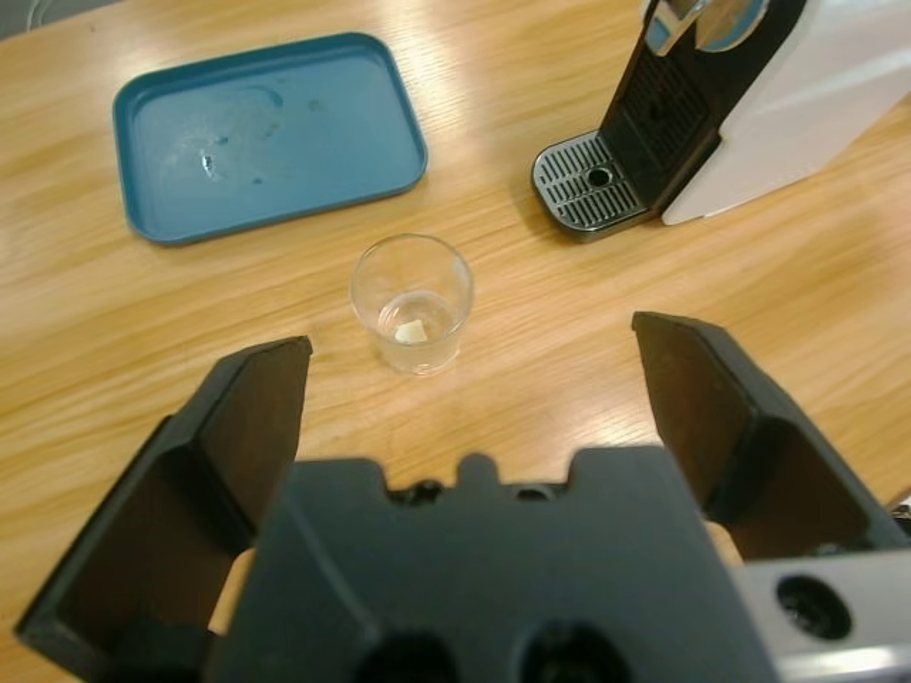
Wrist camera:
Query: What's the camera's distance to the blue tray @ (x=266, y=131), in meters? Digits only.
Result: 0.356
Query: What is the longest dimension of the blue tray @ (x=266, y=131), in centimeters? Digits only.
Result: 24.2
